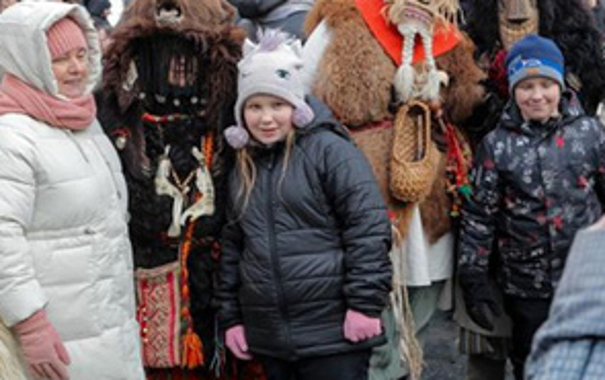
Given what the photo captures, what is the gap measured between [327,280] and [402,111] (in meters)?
0.96

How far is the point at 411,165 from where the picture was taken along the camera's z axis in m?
3.92

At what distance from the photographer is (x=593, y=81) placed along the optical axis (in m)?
4.22

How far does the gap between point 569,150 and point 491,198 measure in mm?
385

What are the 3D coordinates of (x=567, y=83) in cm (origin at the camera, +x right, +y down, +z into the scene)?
(118, -47, 409)

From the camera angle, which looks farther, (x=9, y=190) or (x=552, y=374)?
(x=9, y=190)

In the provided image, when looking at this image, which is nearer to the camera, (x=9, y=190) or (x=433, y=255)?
(x=9, y=190)

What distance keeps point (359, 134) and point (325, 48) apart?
0.40m

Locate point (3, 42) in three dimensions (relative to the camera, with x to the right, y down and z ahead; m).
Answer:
(-1.04, -0.51, 3.37)

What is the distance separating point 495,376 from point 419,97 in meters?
1.44

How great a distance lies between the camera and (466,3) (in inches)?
178

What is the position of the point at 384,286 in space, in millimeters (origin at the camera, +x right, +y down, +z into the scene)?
(303, 354, 3368)

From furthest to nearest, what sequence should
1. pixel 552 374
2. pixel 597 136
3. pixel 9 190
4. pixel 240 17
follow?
pixel 240 17
pixel 597 136
pixel 9 190
pixel 552 374

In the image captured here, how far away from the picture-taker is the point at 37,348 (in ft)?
10.3

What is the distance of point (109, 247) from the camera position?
339 cm

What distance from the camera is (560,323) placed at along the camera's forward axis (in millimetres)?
967

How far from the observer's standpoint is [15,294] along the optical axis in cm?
312

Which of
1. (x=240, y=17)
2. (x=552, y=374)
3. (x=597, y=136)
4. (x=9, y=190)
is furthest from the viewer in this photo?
(x=240, y=17)

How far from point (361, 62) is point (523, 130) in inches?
28.8

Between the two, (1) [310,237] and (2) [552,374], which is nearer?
(2) [552,374]

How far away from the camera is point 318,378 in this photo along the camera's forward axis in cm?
338

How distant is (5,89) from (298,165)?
3.47 feet

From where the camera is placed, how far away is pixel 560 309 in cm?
98
